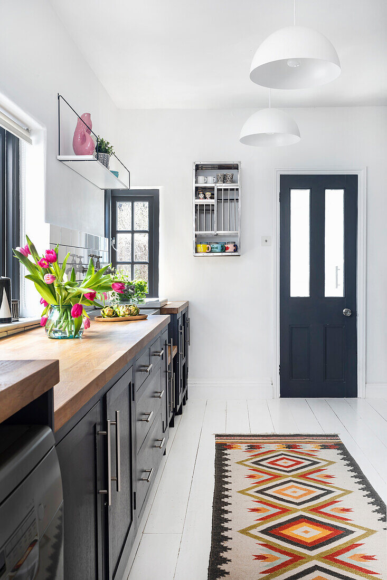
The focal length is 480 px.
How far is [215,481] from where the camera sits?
2.70m

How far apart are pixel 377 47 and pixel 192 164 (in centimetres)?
183

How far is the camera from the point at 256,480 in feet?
8.92

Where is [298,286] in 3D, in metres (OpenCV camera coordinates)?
(1.02, -0.03, 4.63)

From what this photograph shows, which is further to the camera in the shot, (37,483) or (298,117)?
(298,117)

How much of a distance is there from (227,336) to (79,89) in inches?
100

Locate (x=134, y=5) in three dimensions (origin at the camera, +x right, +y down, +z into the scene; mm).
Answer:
(-350, -1700, 2850)

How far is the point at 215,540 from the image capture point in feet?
6.79

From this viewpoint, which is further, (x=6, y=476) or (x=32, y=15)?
(x=32, y=15)

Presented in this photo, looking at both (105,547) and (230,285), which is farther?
(230,285)

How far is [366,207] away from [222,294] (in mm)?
1599

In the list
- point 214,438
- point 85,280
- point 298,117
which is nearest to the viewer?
point 85,280

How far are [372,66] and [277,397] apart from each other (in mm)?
2977

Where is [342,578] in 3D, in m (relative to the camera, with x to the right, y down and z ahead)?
(0.56, 1.08, 1.78)

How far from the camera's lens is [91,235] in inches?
146

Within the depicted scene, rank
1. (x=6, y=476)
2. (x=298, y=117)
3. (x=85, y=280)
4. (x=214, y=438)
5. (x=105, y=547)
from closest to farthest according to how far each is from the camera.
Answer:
(x=6, y=476) → (x=105, y=547) → (x=85, y=280) → (x=214, y=438) → (x=298, y=117)

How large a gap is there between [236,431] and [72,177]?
220 centimetres

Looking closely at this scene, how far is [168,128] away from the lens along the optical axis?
4.66 metres

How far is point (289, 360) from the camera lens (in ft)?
15.2

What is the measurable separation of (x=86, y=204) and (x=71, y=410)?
114 inches

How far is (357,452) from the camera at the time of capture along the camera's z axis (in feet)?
10.2

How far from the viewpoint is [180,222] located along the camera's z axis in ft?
15.3

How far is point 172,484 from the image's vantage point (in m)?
2.66
